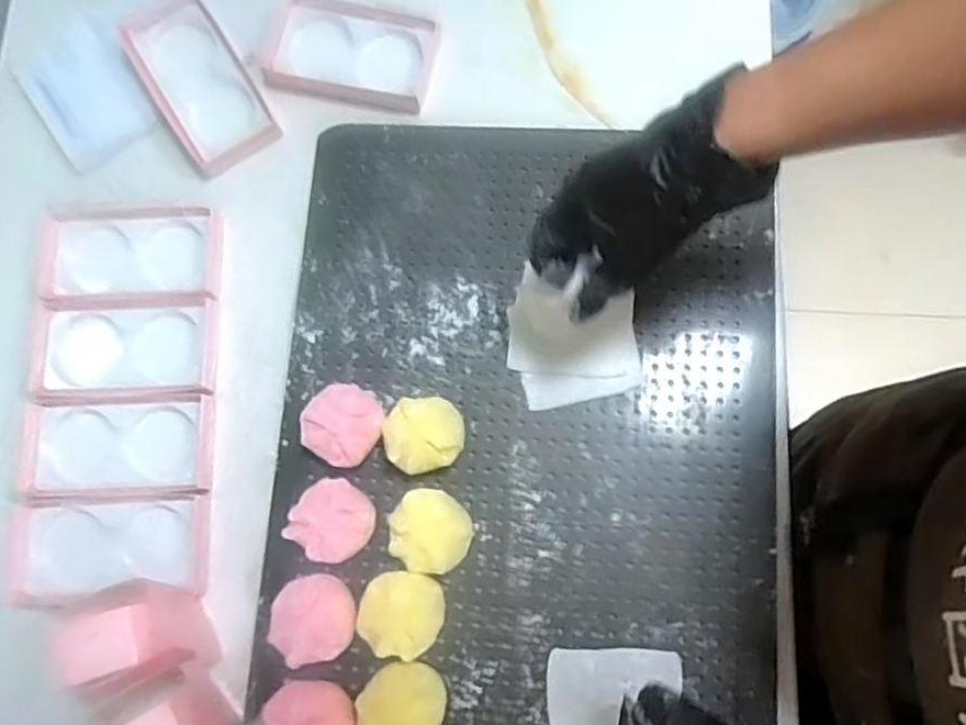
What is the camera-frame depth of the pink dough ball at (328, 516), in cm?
56.7
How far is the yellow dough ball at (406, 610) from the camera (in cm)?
55.6
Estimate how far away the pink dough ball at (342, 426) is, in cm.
58.2
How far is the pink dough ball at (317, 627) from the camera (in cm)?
55.5
